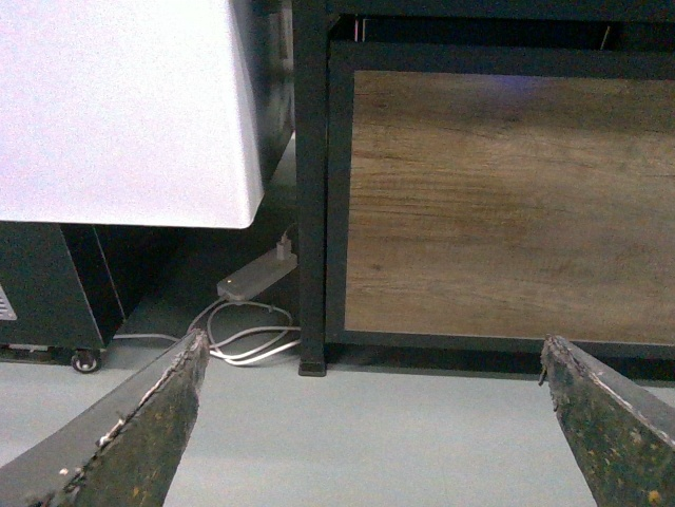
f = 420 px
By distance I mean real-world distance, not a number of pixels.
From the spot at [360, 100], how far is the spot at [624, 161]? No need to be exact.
Looks like 33 cm.

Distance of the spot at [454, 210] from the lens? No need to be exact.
Estimated at 55 cm.

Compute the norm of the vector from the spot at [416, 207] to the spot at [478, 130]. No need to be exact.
Best guess: 12 cm.

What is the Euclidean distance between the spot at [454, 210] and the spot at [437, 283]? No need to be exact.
Roughly 12 cm.

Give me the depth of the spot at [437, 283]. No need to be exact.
62 cm.

